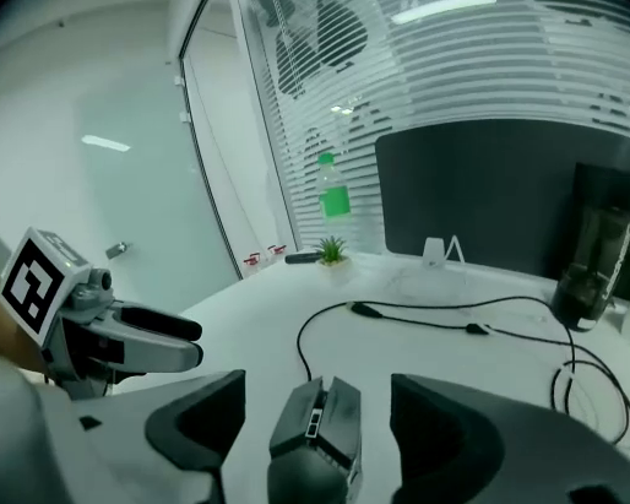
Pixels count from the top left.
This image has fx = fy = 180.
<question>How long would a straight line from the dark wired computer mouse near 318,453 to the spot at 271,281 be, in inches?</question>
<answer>14.4 in</answer>
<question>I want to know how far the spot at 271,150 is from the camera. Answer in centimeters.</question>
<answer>57.6 cm</answer>
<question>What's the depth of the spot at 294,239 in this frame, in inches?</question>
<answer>26.1 in</answer>
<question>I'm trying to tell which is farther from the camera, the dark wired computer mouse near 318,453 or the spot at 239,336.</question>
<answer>The spot at 239,336</answer>
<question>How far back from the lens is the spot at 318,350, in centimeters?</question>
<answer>19.6 cm</answer>
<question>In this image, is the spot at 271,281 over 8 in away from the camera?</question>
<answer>Yes</answer>
